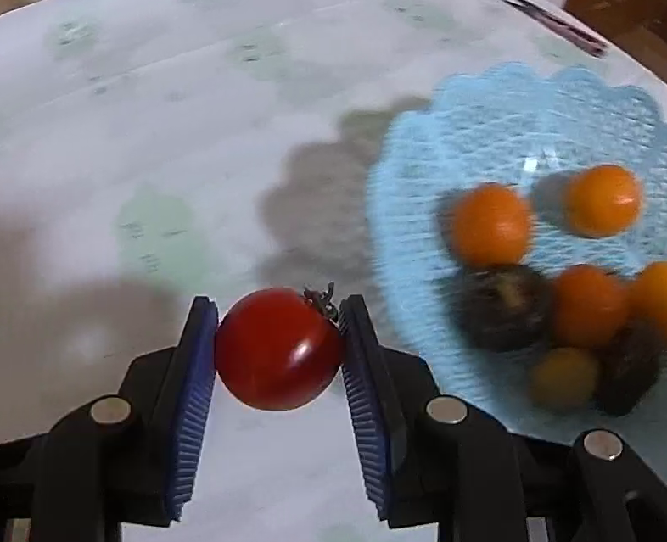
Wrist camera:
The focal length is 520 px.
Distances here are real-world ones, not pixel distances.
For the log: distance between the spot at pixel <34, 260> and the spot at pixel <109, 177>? 6.3 centimetres
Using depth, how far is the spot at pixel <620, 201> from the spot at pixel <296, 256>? 16.4 centimetres
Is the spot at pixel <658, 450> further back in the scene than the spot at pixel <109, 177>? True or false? false
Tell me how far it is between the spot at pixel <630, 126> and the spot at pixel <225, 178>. 22.6 centimetres
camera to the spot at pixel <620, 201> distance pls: 23.3 centimetres
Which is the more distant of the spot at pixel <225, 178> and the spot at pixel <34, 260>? the spot at pixel <225, 178>
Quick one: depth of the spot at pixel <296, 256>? 24.3 centimetres
